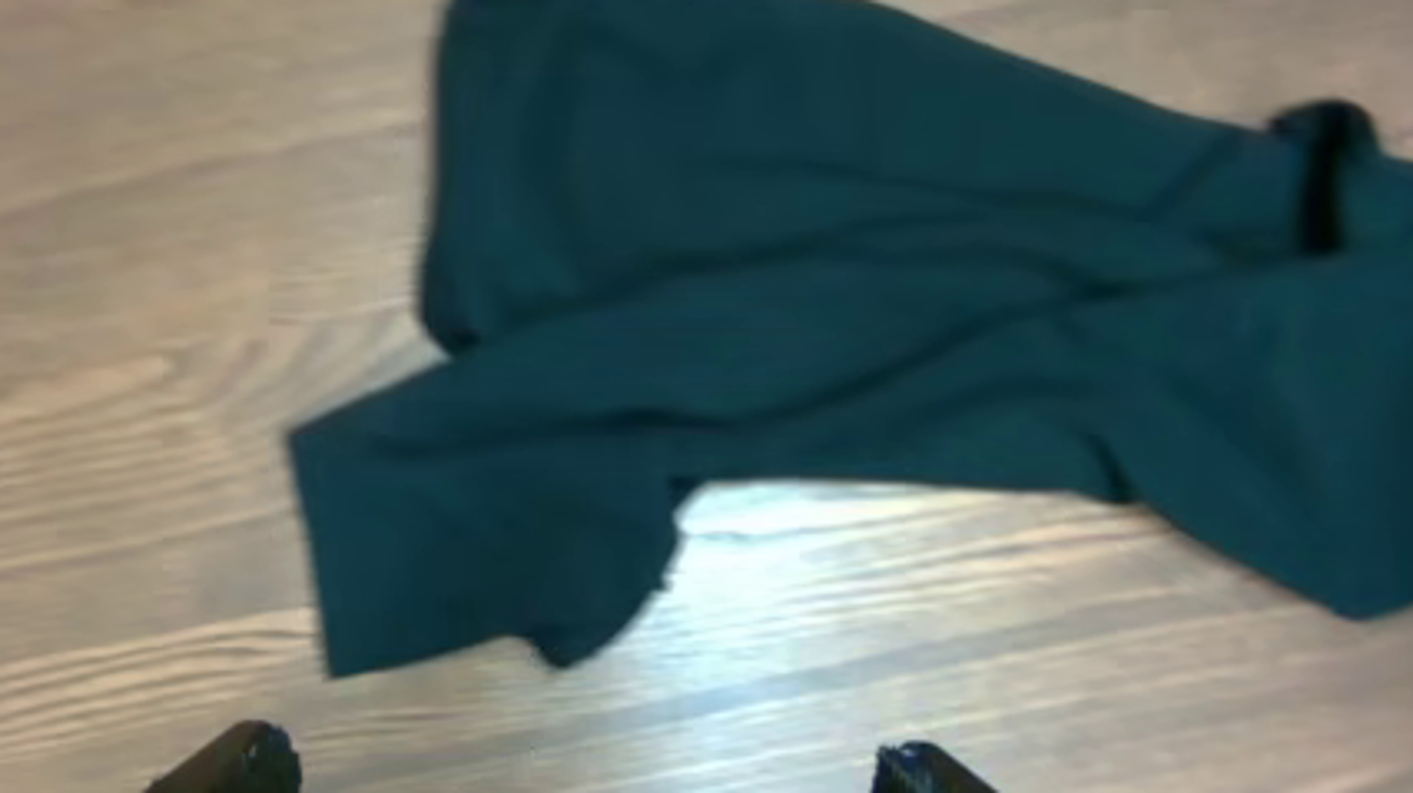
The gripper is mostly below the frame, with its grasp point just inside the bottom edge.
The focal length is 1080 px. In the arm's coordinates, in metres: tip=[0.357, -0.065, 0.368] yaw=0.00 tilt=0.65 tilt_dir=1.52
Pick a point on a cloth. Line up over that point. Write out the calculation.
Cloth: pixel (834, 250)
Going straight down, the gripper lands at: (551, 646)
Gap right in the picture ≈ 0.126 m
Gap up in the picture ≈ 0.177 m
Picture right, in the arm's axes = (cos(yaw), sin(yaw)) = (cos(0.00), sin(0.00)) = (1.000, 0.000)
Picture up, in the arm's axes = (-sin(yaw), cos(yaw)) = (0.000, 1.000)
Move = gap right × picture right + gap up × picture up = 0.126 × (1.000, 0.000) + 0.177 × (0.000, 1.000) = (0.126, 0.177) m
New position = tip + move = (0.357, -0.065) + (0.126, 0.177) = (0.483, 0.112) m
Distance to move = √(0.126² + 0.177²) = 0.217 m
Lined up to begin with (within 0.02 m)? 0.217 ≥ 0.02, so no
